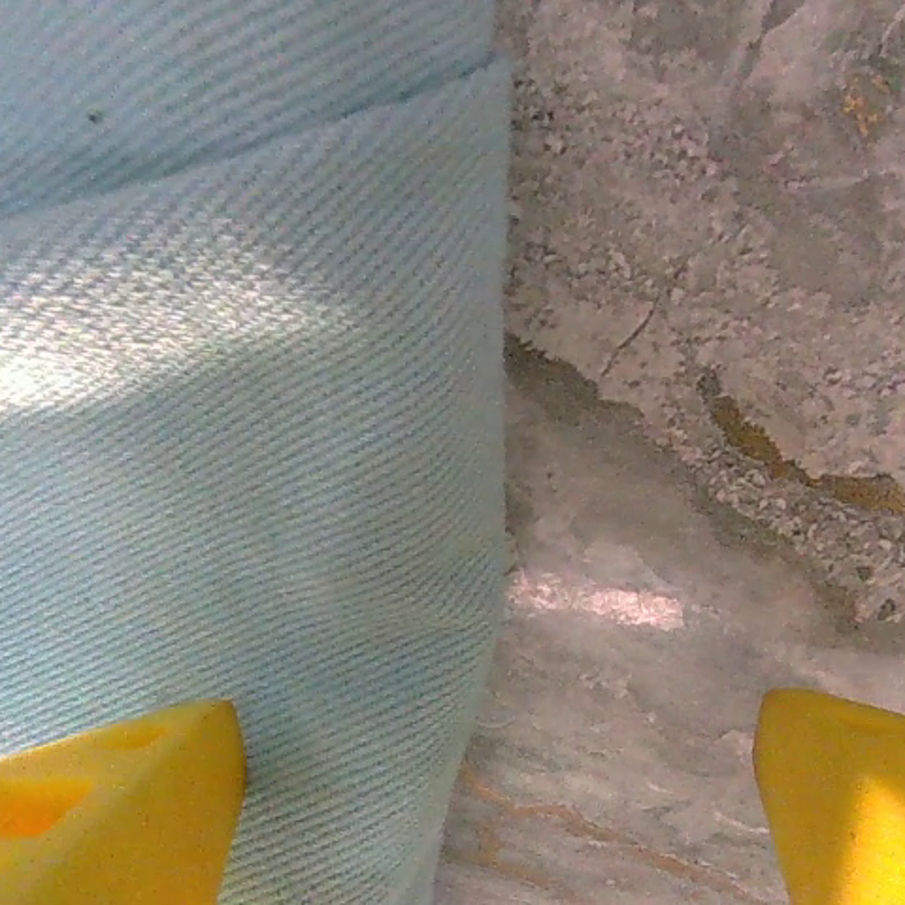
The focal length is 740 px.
**How much left-right adjustment before the fingers are lined up with the cloth @ x=168, y=378? No need to be exact. Reply in plain English.**
Looks like 38 millimeters left.

**How far does the hand have to reach forward to get level with the cloth @ x=168, y=378? No need to be exact. Reply in plain English.**
Approximately 12 millimeters.

**wrist view, how much up or down to line the jaws with the cloth @ x=168, y=378? No need to be exact. Reply in plain English.**
Target offset 43 millimeters up.

